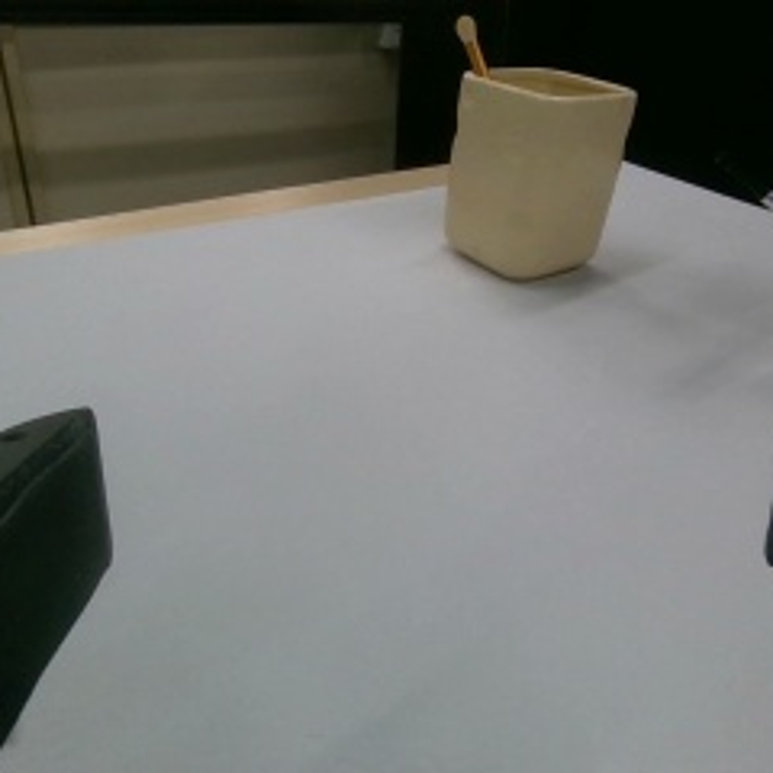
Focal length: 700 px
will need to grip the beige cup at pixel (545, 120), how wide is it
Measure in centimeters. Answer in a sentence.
The real-world width of the beige cup at pixel (545, 120) is close to 9.9 centimetres.
